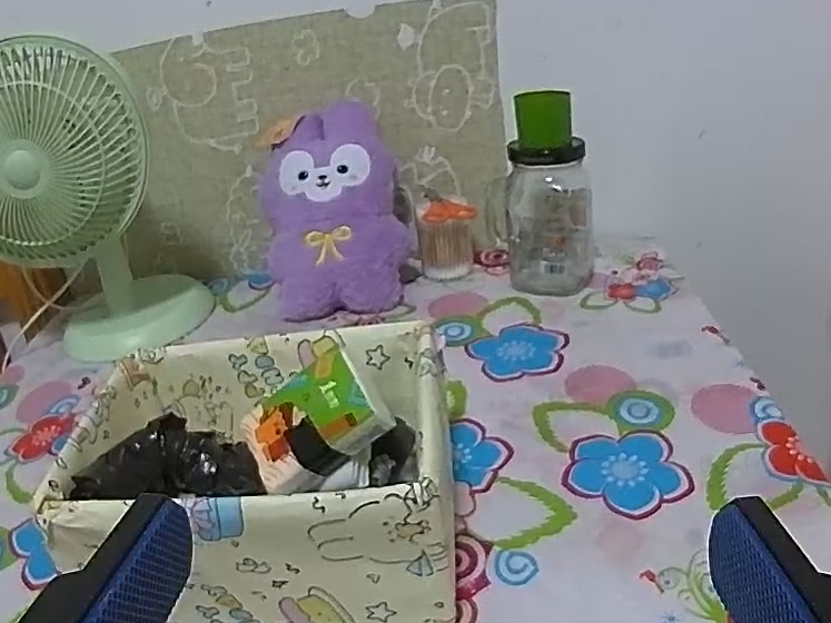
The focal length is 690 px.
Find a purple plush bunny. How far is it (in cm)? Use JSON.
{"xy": [339, 247], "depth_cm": 63.0}
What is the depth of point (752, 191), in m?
0.752
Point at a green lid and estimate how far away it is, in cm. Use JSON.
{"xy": [543, 111], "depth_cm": 58.0}
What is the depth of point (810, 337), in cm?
83.7
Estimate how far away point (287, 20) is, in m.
0.664
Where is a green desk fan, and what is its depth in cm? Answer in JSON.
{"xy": [37, 131], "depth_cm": 48.3}
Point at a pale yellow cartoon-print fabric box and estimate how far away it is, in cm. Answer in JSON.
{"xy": [320, 563], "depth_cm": 28.5}
